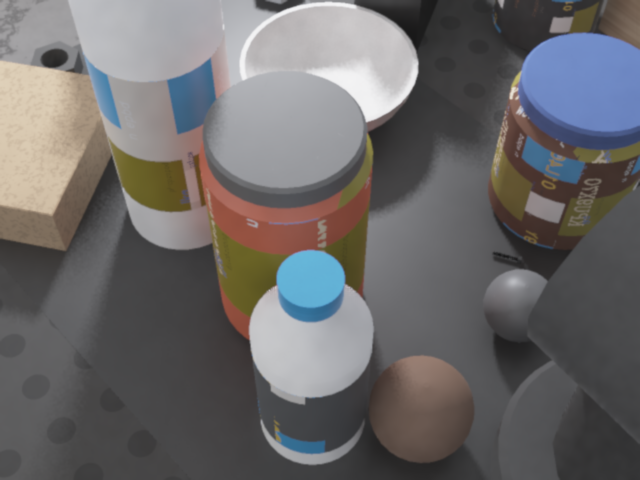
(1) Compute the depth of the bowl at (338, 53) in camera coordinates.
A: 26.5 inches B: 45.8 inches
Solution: A
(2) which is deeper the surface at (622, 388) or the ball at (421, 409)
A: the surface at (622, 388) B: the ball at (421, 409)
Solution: B
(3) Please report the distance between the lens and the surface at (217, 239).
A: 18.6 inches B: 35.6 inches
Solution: A
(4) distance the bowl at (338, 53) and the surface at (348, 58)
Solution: 0.3 inches
